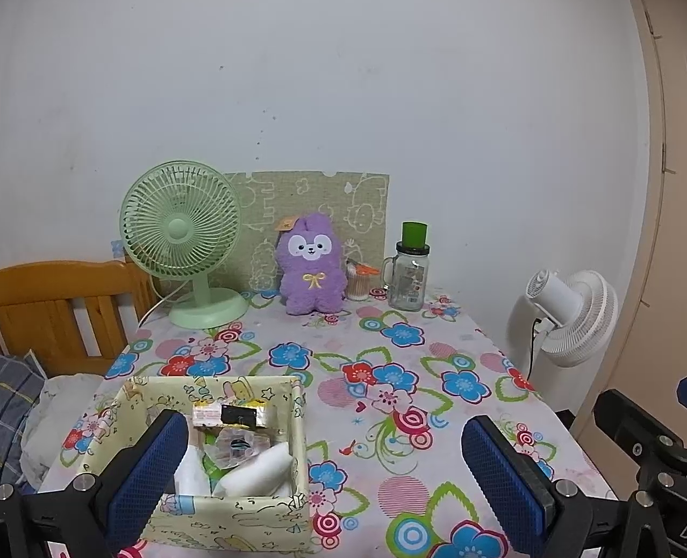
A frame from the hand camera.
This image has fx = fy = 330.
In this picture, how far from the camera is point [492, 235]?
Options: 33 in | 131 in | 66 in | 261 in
33 in

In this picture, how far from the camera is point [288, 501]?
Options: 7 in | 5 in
7 in

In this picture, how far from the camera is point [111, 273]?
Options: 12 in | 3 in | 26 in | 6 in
26 in

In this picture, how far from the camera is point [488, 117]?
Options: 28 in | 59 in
28 in

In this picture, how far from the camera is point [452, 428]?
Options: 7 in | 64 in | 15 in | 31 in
15 in

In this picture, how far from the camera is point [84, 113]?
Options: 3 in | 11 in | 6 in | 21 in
21 in

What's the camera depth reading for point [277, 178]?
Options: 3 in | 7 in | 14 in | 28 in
28 in

